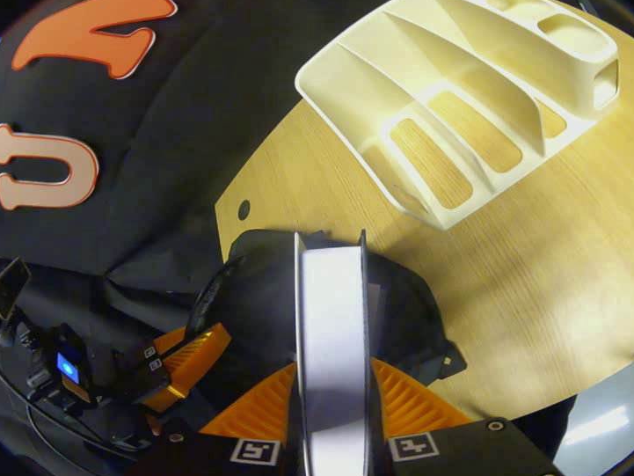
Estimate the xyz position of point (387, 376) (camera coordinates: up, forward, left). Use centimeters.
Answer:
(-7.4, 11.5, -3.3)

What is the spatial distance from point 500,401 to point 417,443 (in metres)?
0.344

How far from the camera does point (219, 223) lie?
76.1 cm

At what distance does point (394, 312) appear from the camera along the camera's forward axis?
0.316 meters

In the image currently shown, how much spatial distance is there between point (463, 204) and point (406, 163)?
0.106 m

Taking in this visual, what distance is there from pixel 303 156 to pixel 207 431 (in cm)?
54.2

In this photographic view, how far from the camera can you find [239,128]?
1.904ft

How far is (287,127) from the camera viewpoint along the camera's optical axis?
23.86 inches

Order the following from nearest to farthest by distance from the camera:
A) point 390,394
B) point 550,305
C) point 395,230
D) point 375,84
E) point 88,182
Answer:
point 390,394, point 550,305, point 375,84, point 395,230, point 88,182

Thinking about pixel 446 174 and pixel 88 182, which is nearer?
pixel 446 174

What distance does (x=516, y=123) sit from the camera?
11.05 inches

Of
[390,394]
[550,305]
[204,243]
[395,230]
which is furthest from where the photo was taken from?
[204,243]

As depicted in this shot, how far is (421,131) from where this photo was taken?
362mm

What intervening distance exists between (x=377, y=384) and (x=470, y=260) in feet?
0.933

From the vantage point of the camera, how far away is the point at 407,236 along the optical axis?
0.383 metres

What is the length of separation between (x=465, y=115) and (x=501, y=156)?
0.282ft

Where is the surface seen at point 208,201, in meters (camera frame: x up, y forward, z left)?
(0.125, 0.782, 0.318)

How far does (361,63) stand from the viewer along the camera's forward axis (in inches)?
11.20

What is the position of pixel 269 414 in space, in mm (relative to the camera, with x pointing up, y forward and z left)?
(-76, 87, 19)

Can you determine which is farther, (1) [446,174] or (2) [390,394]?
(1) [446,174]

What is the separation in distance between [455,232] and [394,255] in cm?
9.7

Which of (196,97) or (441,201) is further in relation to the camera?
(196,97)

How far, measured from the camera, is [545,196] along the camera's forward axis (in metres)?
0.268
